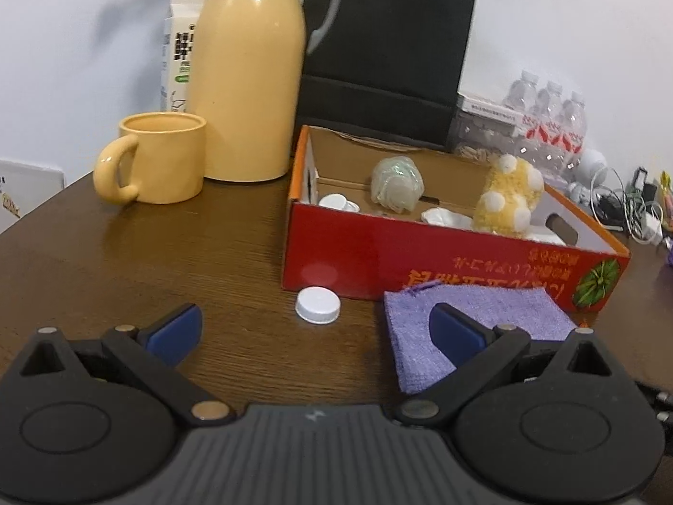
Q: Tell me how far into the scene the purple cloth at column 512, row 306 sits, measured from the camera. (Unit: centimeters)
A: Maybe 21.9 centimeters.
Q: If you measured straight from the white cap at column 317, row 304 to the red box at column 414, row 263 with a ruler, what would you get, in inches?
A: About 2.8 inches apart.
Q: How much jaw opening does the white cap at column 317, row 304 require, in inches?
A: My estimate is 1.2 inches.
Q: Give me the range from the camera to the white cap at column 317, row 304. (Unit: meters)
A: The white cap at column 317, row 304 sits about 0.229 meters away.
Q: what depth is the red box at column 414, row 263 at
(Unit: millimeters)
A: About 235 millimeters from the camera.
